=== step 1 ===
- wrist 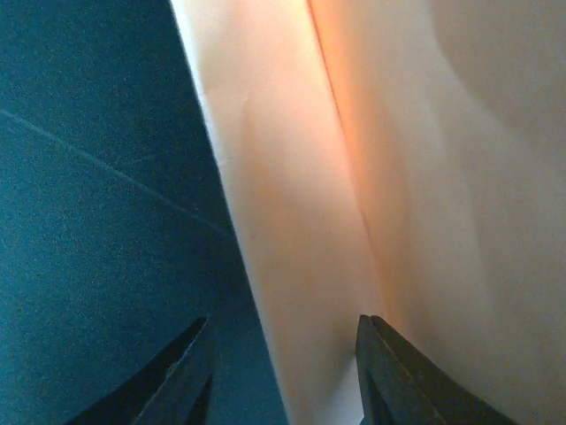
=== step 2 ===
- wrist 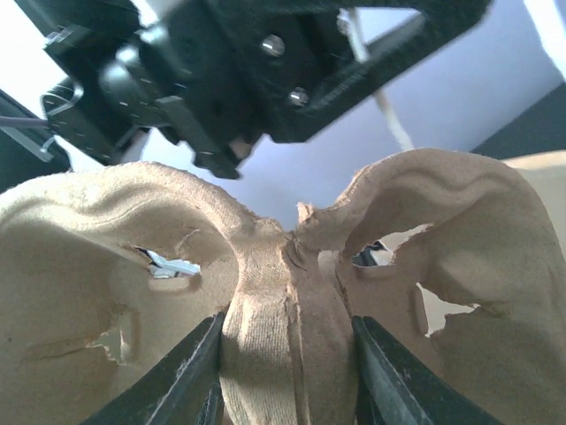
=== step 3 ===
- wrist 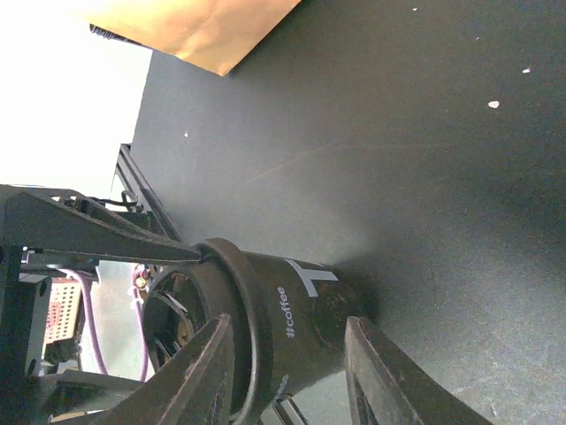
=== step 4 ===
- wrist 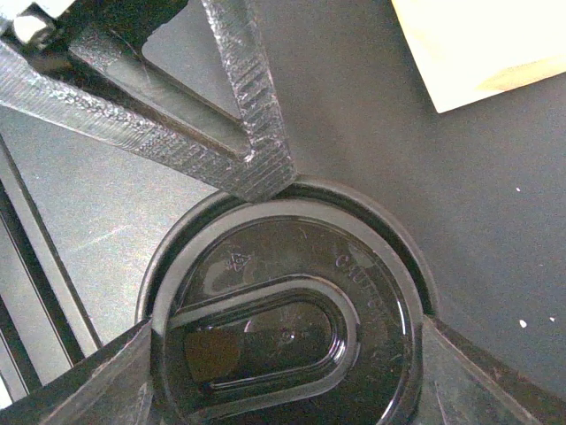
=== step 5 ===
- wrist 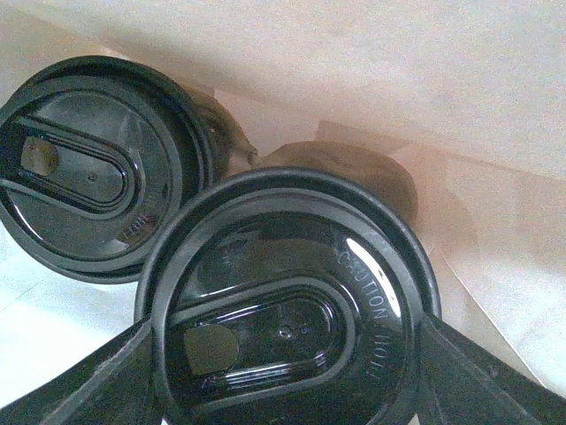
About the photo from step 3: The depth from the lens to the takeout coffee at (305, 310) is 15.6 centimeters.
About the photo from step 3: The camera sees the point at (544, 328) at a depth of 13.8 centimeters.
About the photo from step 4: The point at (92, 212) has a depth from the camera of 21.2 centimeters.
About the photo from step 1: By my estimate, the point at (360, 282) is 11.3 centimeters from the camera.
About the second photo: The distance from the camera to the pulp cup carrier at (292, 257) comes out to 8.6 centimeters.
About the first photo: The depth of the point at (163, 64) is 12.0 centimeters.
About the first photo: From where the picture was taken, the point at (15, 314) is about 9.5 centimeters away.
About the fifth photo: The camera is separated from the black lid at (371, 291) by 8.8 centimeters.
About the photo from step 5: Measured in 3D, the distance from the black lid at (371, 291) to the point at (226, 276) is 3.7 centimeters.
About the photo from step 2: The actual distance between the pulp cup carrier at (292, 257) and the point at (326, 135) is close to 58.6 centimeters.
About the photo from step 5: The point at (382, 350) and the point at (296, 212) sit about 4.1 centimeters from each other.
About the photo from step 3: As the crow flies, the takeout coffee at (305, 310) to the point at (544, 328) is 9.7 centimeters.
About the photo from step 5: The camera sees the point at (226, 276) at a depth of 9.0 centimeters.
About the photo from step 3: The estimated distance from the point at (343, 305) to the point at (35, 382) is 15.3 centimeters.
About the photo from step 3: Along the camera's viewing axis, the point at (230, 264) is 14.7 centimeters out.
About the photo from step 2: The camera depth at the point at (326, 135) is 64.5 centimeters.
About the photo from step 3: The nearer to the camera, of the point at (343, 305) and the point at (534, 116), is the point at (534, 116).
